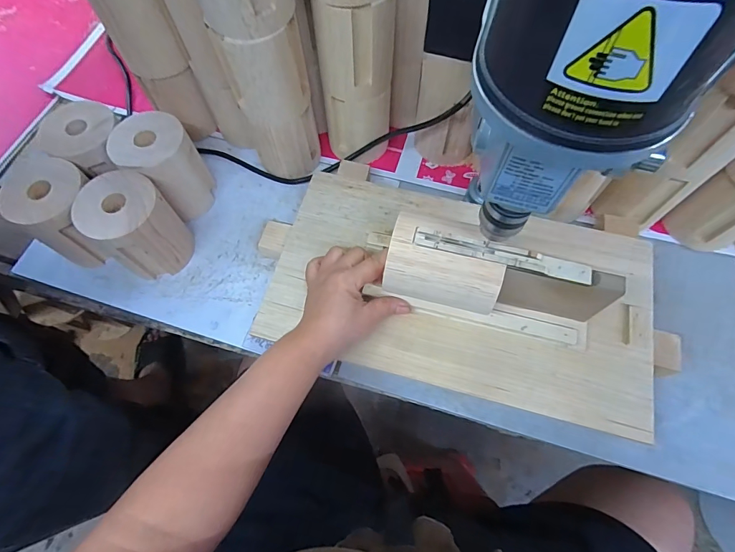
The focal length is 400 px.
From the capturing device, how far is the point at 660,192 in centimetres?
41.0

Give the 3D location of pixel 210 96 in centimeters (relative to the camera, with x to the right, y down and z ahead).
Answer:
(-18.6, -21.4, 47.8)

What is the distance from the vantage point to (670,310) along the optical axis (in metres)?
0.444

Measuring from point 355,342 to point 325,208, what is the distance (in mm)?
169

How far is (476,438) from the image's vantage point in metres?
1.027

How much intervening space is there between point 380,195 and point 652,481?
18.79 inches

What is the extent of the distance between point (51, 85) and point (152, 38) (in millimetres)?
284

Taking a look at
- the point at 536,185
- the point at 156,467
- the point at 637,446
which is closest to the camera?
the point at 536,185

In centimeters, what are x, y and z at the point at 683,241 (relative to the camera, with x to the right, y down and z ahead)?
(36.5, -3.9, 46.5)

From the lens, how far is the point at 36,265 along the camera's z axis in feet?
1.559

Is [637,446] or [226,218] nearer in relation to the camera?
[637,446]

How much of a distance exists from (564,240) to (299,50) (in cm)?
34.1

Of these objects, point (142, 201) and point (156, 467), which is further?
point (142, 201)

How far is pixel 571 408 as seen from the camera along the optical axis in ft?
1.206

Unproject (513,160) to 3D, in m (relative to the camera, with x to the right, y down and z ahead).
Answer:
(0.079, -0.062, 0.215)

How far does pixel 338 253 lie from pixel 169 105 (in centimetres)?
30.3

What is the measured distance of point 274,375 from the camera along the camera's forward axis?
32.9cm

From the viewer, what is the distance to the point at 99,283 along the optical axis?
46.5 cm

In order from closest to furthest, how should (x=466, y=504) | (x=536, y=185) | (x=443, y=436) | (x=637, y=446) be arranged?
(x=536, y=185) < (x=637, y=446) < (x=466, y=504) < (x=443, y=436)

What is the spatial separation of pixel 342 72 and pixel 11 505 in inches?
19.84

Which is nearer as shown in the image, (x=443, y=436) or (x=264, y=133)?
(x=264, y=133)

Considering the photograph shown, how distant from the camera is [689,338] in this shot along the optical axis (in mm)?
415

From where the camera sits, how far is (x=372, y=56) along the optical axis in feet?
1.300
